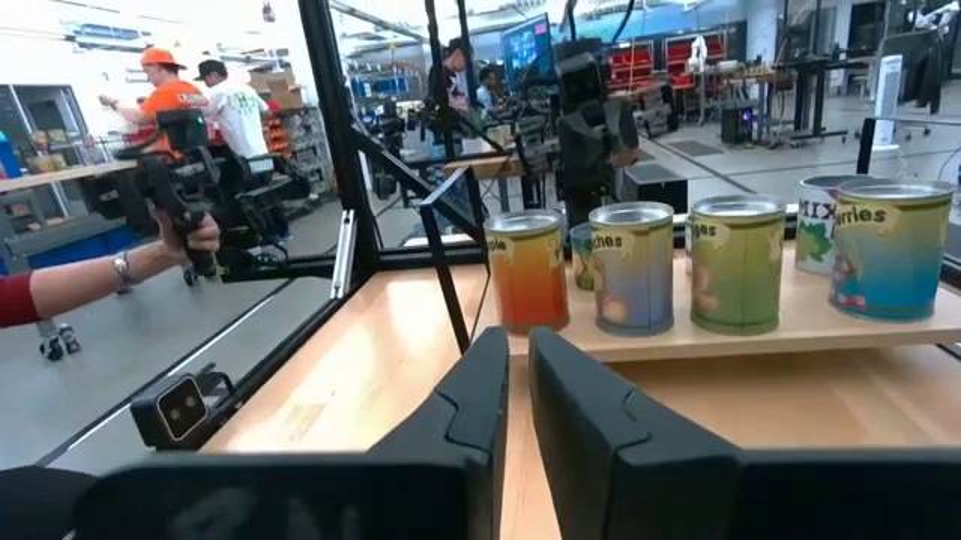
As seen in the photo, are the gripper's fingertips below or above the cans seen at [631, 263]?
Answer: below
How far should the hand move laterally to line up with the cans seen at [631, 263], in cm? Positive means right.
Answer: +10.7
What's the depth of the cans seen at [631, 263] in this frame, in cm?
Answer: 38.8
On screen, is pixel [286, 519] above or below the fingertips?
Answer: below
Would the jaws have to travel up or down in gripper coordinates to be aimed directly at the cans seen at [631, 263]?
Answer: down
